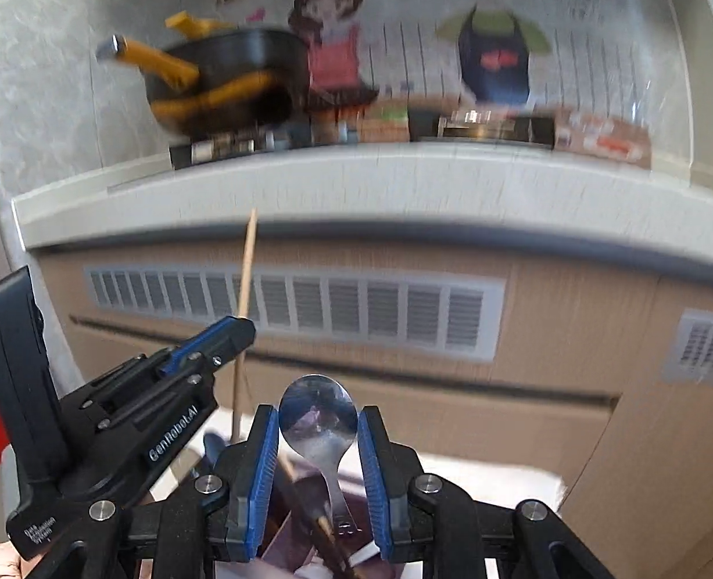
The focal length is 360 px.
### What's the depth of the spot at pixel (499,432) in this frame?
About 34.2 cm from the camera.

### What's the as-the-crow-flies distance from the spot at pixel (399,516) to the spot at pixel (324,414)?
Estimated: 6.4 cm.

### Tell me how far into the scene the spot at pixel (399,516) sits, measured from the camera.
Maybe 6.9 cm.

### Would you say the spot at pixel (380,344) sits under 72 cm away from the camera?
Yep.

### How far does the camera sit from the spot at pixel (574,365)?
The spot at pixel (574,365) sits about 28.9 cm away.

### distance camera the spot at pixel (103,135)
It's about 62.3 cm away.

